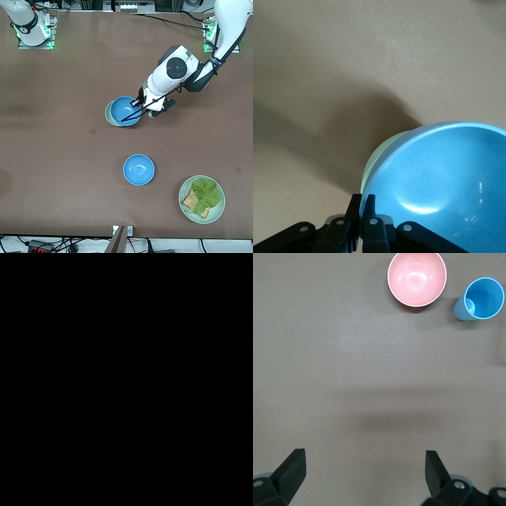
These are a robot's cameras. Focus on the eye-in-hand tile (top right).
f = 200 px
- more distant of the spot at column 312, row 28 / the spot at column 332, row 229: The spot at column 312, row 28
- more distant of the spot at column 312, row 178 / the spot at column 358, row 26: The spot at column 312, row 178
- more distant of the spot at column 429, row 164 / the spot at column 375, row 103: The spot at column 375, row 103
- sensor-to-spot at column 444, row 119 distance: 26.3 centimetres
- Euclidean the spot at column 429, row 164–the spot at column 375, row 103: 9.6 centimetres
